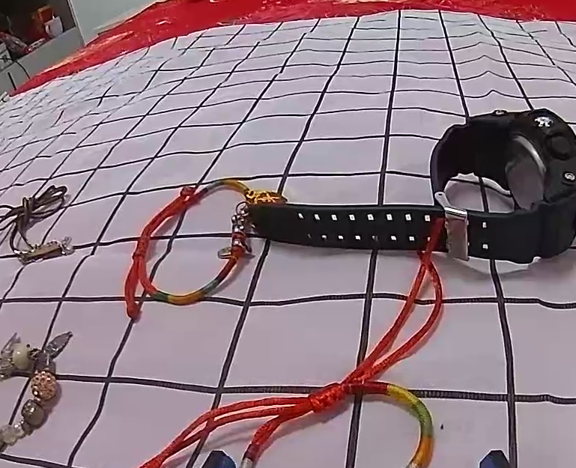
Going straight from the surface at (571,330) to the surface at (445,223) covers 58mm.
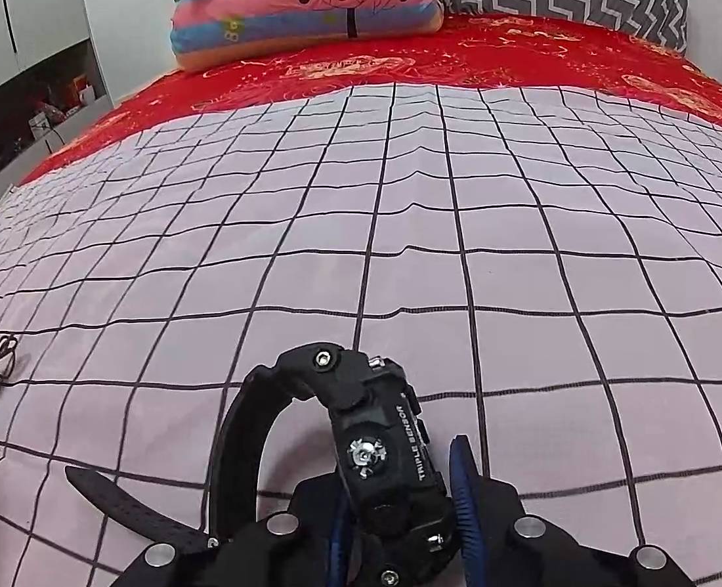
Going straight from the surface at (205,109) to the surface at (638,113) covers 567mm.
